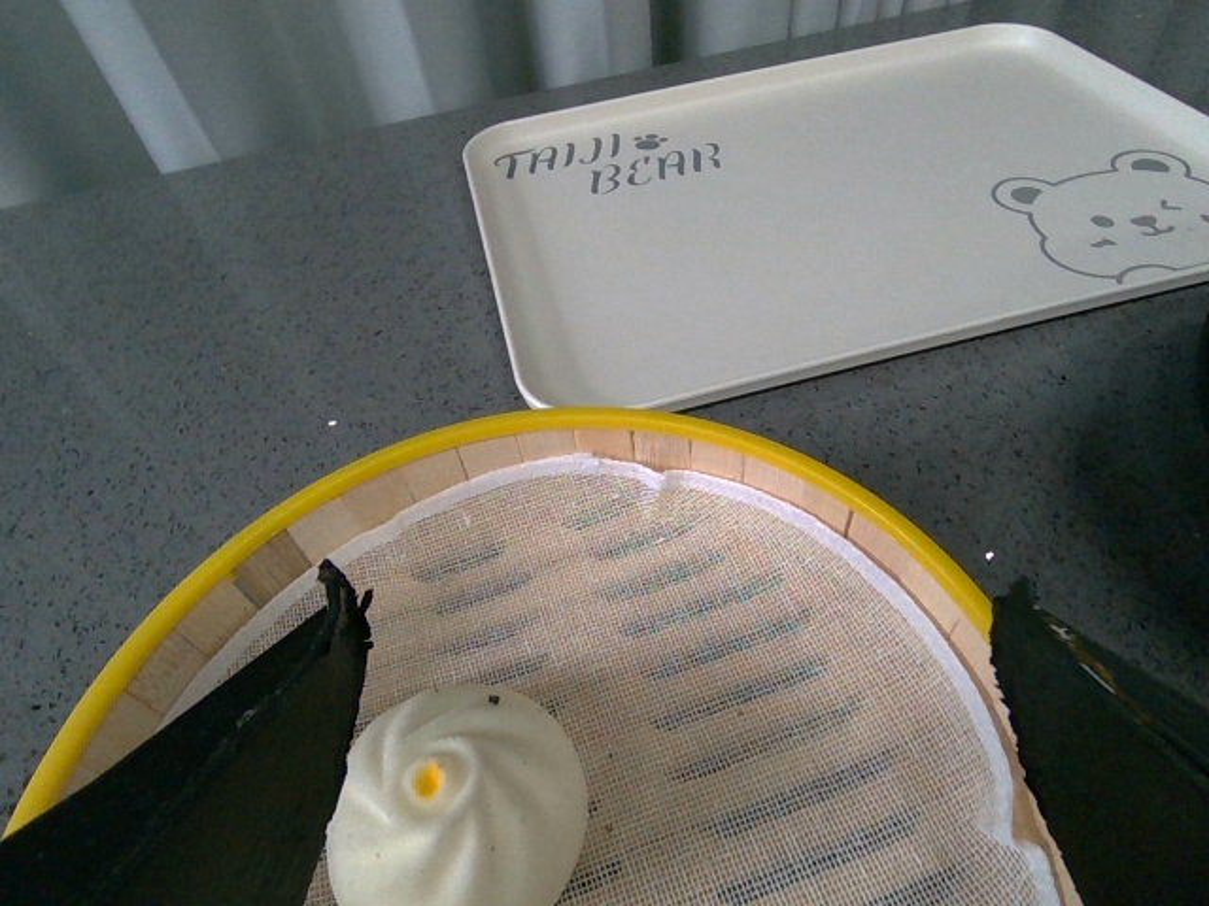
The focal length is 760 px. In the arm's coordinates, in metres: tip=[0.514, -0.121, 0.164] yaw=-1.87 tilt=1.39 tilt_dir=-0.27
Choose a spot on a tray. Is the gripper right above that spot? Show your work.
Tray: at (699, 244)
Spot straight below the gripper: (700, 899)
Offset right in the image: about 0.029 m
Offset up in the image: about 0.307 m
Image right, in the arm's axes = (cos(yaw), sin(yaw)) = (cos(-1.87), sin(-1.87)) = (-0.295, -0.956)
Image up, in the arm's axes = (-sin(yaw), cos(yaw)) = (0.956, -0.295)
Move = offset right * image right + offset up * image up = 0.029 * (-0.295, -0.956) + 0.307 * (0.956, -0.295) = (0.285, -0.118) m
New position = tip + move = (0.514, -0.121) + (0.285, -0.118) = (0.799, -0.239) m
Length of the move = sqrt(0.285^2 + (-0.118)^2) = 0.308 m
Lined up (within 0.02 m)? 0.308 >= 0.02, so no
